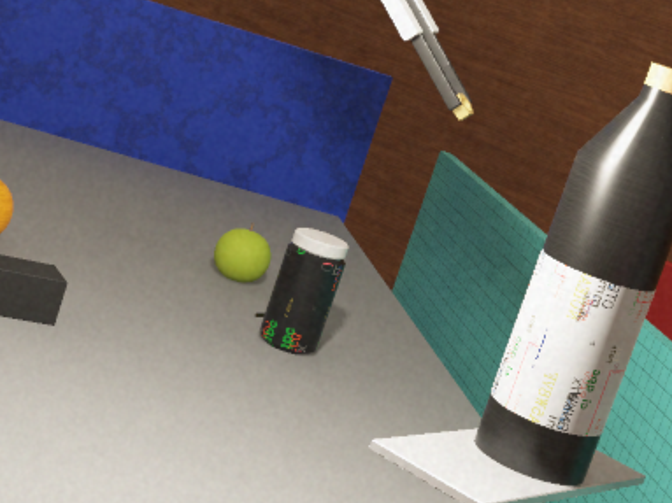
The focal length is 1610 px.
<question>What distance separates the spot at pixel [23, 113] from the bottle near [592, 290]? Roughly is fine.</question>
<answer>Close to 1.5 m.</answer>
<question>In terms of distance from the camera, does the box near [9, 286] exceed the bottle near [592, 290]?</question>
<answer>Yes.</answer>
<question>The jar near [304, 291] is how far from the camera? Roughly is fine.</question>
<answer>Around 1.7 m.</answer>
